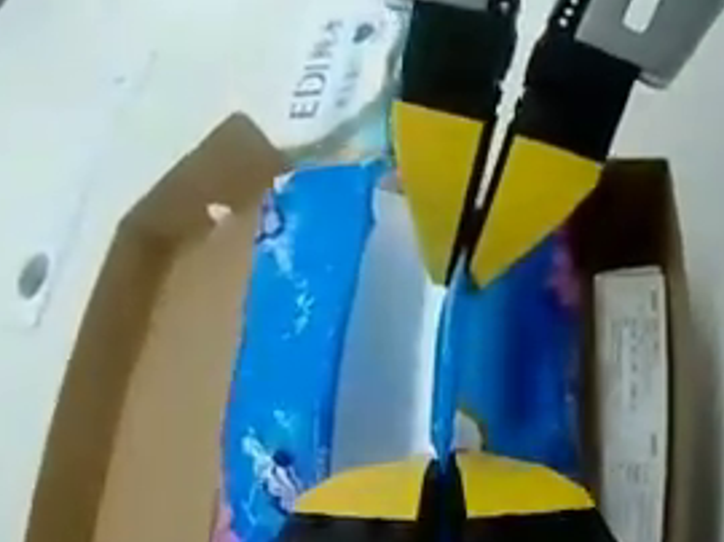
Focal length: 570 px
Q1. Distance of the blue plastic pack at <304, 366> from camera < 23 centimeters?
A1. Yes

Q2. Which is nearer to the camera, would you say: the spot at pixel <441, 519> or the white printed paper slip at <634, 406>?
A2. spot at pixel <441, 519>

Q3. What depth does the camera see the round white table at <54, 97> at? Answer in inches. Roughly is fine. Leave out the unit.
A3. 22

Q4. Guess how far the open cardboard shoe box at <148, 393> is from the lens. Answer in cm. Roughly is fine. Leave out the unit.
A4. 31

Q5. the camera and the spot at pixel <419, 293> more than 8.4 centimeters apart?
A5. Yes

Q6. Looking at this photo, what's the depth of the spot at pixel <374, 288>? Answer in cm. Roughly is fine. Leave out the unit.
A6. 15

